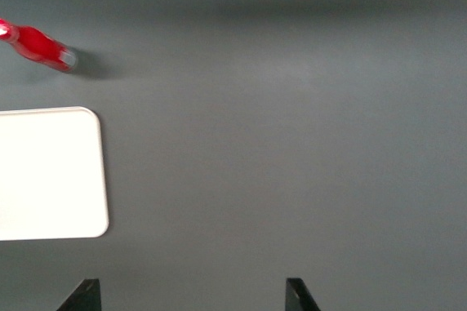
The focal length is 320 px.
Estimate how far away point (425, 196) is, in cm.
62.9
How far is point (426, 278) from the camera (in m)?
0.650
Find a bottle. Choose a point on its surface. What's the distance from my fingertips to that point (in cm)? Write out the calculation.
Where the fingertips would meet: pixel (189, 284), depth ≈ 15.5 cm
Bottle: pixel (30, 42), depth ≈ 48.6 cm
Forward = object depth − fingertip depth = 48.6 − 15.5 = 33.1 cm
Right of the fingertips ≈ -26.9 cm
Down from the fingertips ≈ -26.1 cm
Distance = √(forward² + right² + down²) = √(33.1² + (-26.9)² + (-26.1)²) = 50.0 cm
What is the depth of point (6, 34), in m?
0.450
